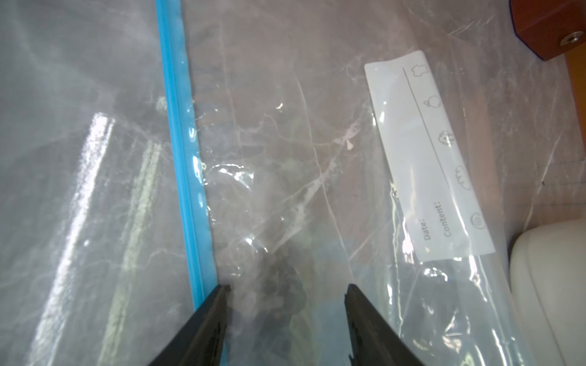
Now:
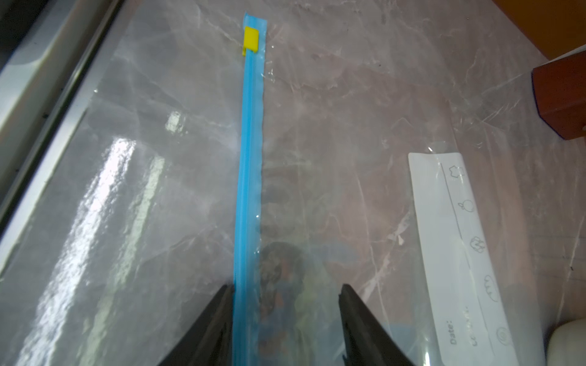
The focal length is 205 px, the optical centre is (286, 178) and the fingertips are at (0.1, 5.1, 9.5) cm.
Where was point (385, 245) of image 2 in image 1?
[331, 148]
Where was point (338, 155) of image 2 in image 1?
[273, 56]
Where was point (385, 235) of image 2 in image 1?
[331, 139]
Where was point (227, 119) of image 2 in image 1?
[131, 7]
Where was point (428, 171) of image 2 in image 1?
[387, 77]
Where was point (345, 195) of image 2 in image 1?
[282, 96]
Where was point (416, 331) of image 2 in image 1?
[368, 229]
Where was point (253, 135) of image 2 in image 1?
[171, 20]
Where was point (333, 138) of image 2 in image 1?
[267, 38]
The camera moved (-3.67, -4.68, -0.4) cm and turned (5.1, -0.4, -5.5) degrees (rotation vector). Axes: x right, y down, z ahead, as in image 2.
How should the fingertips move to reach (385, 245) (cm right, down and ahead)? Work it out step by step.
In image 1: (331, 148)
Lens distortion: small, but non-square pixels can throw off triangulation
Depth ~ 14.4 cm
Right of the camera ~ 7.0 cm
Down from the camera ~ 4.3 cm
From the fingertips = (right, down, depth) - fingertips = (7.0, 4.3, 14.4) - (0.1, 5.1, 9.5) = (6.9, -0.8, 4.9) cm
If I closed now, would that point be between the fingertips? no
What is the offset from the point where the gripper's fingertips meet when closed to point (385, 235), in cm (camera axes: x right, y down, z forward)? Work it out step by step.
In image 1: (331, 139)
Lens distortion: small, but non-square pixels can throw off triangulation
Depth ~ 14.5 cm
Right of the camera ~ 7.0 cm
Down from the camera ~ 3.7 cm
From the fingertips = (right, down, depth) - fingertips = (7.0, 3.7, 14.5) - (0.1, 5.1, 9.5) = (6.9, -1.4, 5.0) cm
If I closed now, would that point be between the fingertips? no
